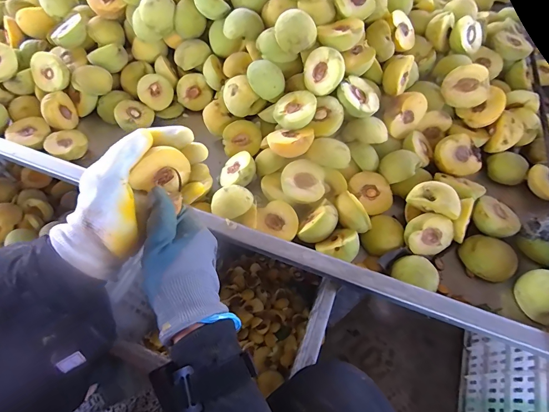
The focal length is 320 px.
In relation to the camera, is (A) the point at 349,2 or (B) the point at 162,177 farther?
(A) the point at 349,2

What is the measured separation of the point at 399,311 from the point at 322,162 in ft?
1.74

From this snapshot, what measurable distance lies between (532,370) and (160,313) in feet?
2.05

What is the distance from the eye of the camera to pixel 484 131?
0.51m

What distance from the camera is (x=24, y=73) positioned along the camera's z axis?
0.50m

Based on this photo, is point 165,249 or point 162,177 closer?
point 165,249

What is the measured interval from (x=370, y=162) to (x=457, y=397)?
61.5 centimetres

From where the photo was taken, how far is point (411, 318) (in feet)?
2.56

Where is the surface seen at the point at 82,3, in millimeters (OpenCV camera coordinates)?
(-351, -370, 579)

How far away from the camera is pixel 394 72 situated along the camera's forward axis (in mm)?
467

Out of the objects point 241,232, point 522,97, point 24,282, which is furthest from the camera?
point 522,97

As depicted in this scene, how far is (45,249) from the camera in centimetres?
27.3

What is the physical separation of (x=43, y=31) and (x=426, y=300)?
0.74 m

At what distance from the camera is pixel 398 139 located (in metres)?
0.49

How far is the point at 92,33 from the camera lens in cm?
52.6

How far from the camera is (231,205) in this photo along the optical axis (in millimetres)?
405

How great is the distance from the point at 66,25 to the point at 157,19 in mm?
171

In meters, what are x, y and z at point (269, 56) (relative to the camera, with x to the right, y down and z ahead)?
(-0.008, -0.212, 0.459)

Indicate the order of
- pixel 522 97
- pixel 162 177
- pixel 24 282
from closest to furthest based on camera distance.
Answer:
pixel 24 282, pixel 162 177, pixel 522 97

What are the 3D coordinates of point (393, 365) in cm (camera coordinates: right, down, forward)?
(27.1, 36.2, 74.3)

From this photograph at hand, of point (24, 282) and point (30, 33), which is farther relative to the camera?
point (30, 33)

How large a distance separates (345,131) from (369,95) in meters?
0.06

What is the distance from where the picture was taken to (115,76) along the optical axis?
555mm
